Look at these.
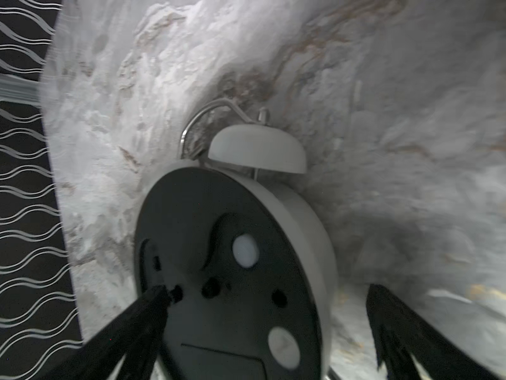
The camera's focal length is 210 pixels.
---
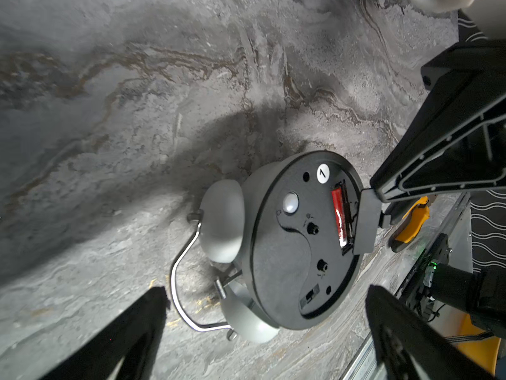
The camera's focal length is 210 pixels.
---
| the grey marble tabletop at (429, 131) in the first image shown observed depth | 85 millimetres |
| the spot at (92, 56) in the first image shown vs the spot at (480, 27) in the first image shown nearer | the spot at (480, 27) in the first image shown |
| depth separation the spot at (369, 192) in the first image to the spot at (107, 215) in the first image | 199 millimetres |
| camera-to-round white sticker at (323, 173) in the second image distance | 148 millimetres |
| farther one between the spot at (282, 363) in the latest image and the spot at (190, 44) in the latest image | the spot at (282, 363) in the latest image |
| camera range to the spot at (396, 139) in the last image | 296 millimetres |
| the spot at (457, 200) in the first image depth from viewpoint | 82 millimetres |
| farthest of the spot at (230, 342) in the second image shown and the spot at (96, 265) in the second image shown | the spot at (230, 342) in the second image shown |
